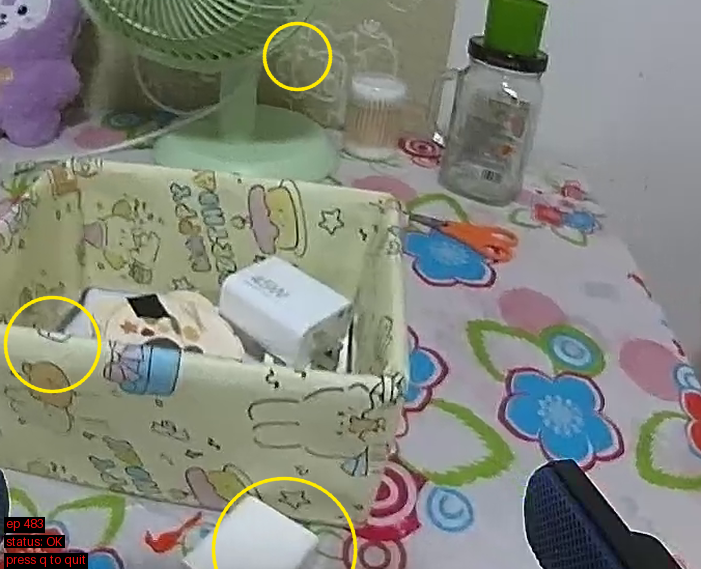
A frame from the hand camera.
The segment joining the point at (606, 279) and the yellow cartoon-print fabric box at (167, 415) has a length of 15.3 inches.
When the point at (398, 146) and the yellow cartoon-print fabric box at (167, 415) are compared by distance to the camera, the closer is the yellow cartoon-print fabric box at (167, 415).
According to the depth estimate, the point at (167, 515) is 10.7 inches from the camera.
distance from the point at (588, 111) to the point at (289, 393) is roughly 23.2 inches
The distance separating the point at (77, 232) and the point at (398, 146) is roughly 15.4 inches.
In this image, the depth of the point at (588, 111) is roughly 26.6 inches.
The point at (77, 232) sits 13.7 inches from the camera.
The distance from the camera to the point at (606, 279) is 19.5 inches.
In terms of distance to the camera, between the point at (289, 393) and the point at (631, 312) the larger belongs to the point at (631, 312).
